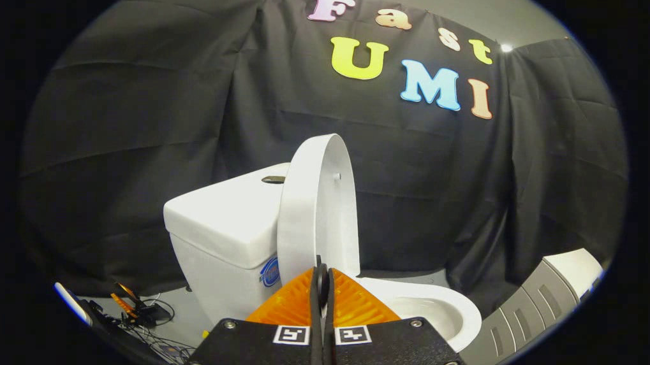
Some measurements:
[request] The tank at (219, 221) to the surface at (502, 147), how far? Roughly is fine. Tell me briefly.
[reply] 133 cm
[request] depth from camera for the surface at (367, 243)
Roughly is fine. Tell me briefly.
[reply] 106 cm, roughly.
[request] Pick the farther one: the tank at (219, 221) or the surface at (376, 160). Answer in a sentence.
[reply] That would be the surface at (376, 160).
